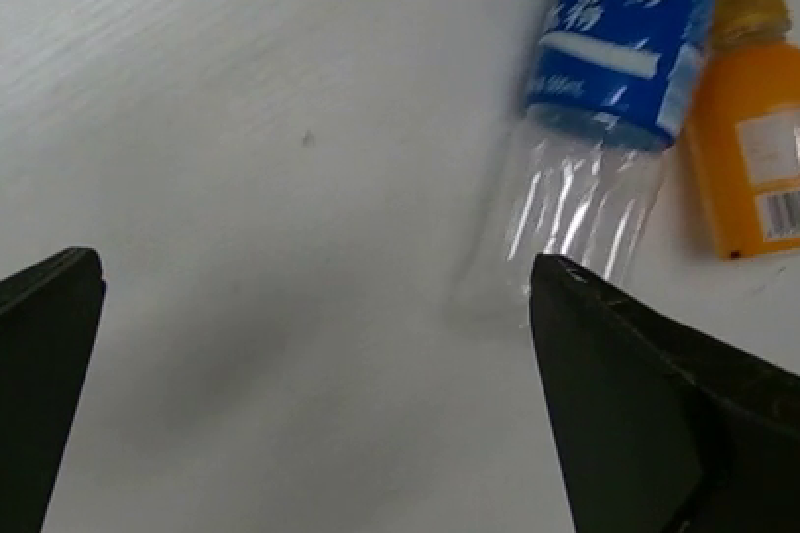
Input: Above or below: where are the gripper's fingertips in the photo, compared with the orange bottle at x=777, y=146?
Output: below
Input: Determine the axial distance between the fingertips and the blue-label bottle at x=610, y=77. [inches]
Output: approximately 5.4 in
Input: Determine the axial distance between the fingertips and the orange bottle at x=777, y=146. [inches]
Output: approximately 5.0 in
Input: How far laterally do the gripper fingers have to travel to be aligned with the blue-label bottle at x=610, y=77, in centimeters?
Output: 10.8 cm to the right
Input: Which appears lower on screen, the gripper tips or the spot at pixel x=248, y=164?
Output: the gripper tips
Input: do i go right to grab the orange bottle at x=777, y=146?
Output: yes
